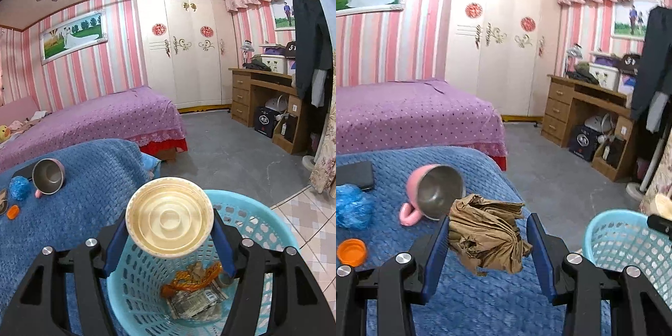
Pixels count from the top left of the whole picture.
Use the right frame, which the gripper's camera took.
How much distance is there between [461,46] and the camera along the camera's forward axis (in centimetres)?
198.3

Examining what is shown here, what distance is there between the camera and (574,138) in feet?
6.632

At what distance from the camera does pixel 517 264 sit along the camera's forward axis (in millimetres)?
97

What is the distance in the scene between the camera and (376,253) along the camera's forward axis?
0.665 ft

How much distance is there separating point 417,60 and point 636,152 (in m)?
2.750

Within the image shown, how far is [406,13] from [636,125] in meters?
2.895

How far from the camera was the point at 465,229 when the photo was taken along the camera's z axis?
103 millimetres

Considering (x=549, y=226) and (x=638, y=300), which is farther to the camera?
(x=549, y=226)

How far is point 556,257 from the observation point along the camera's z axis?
0.256 ft

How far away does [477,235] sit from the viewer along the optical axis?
0.099m

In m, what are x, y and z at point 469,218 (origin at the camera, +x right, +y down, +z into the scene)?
(-0.019, 0.028, 0.109)

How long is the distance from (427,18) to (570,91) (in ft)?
6.772

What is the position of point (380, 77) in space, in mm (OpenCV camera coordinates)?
(-1599, -1201, 2182)

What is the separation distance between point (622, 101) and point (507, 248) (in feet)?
6.047

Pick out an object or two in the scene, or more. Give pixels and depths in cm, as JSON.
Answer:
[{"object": "tipped pink mug", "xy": [434, 196], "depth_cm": 30.9}, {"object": "black phone", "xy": [337, 181], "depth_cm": 27.8}, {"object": "blue blanket", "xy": [454, 324], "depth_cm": 15.1}, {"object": "blue plastic wad", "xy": [349, 206], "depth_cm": 21.1}, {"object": "orange bottle cap", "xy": [352, 251], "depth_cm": 18.6}]

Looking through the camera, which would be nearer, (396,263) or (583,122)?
(396,263)

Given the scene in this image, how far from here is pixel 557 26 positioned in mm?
2374

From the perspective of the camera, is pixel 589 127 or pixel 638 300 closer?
pixel 638 300
